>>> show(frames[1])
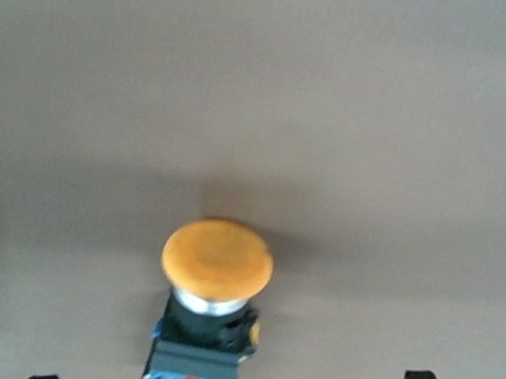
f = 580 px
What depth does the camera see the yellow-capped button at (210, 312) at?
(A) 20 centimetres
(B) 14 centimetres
(A)

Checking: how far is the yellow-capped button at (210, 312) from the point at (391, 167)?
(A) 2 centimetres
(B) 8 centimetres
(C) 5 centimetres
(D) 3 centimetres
(B)

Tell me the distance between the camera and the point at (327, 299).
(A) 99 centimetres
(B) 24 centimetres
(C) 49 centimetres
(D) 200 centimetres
(B)

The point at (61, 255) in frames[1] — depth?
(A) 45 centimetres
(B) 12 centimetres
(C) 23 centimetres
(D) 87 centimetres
(C)

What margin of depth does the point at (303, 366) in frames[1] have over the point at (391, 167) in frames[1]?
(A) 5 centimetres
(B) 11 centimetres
(A)

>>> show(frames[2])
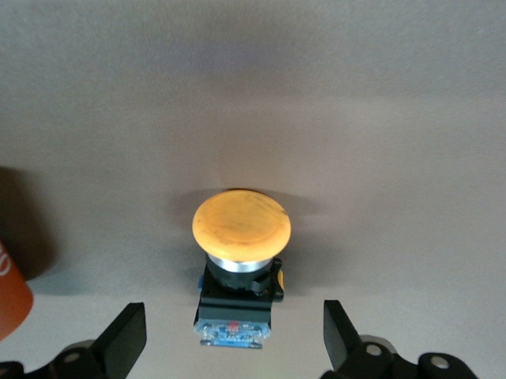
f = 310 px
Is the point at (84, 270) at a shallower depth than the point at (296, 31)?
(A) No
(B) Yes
(A)

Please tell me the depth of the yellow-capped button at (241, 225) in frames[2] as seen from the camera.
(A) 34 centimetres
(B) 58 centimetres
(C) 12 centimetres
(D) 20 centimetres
(C)

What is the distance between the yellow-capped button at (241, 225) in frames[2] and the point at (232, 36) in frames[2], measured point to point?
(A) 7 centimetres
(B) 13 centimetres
(A)

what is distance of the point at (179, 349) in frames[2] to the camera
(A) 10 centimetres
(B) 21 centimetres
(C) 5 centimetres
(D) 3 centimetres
(B)

